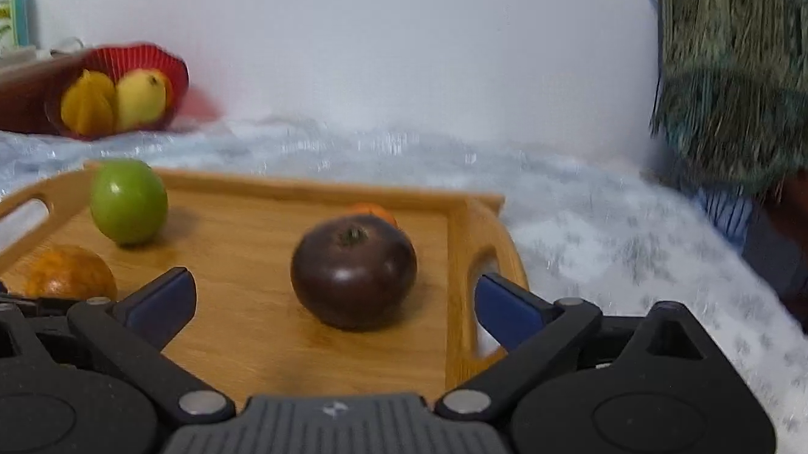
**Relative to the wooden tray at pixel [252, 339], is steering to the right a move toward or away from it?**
away from

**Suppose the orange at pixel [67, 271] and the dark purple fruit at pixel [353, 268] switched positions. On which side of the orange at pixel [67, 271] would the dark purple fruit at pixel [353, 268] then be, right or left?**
left

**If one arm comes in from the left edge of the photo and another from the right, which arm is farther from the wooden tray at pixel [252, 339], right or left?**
right

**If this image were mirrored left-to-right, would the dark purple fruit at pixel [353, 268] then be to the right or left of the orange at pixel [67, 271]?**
left

